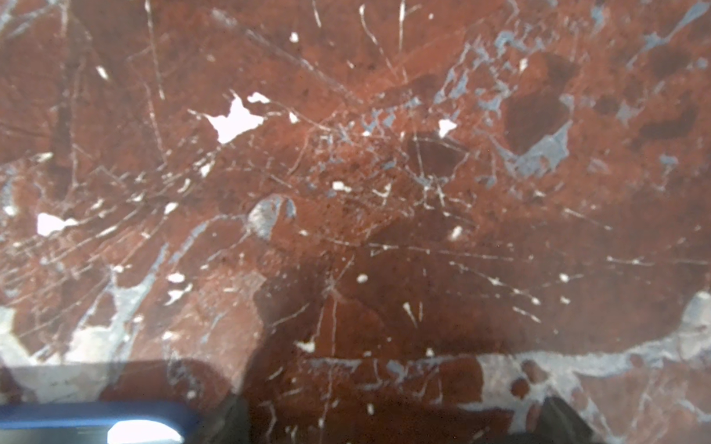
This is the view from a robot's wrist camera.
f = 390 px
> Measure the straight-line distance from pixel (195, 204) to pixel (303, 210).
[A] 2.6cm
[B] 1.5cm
A
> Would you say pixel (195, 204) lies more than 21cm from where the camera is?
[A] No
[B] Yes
A
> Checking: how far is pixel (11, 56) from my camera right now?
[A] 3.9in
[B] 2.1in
A
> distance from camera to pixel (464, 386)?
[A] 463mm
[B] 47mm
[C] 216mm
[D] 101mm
D
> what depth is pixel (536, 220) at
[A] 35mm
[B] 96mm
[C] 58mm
B
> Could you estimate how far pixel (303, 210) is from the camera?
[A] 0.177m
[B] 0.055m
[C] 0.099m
C
